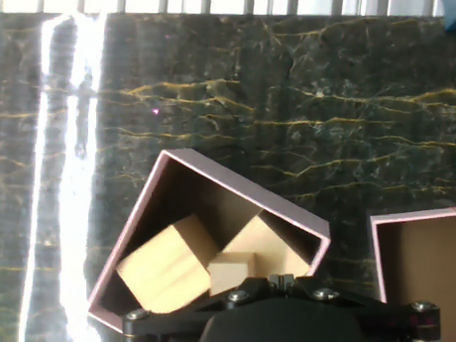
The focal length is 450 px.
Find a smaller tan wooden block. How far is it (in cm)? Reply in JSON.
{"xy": [164, 274], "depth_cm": 36.3}
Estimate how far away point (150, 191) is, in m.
0.36
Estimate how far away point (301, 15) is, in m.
0.41
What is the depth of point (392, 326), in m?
0.12
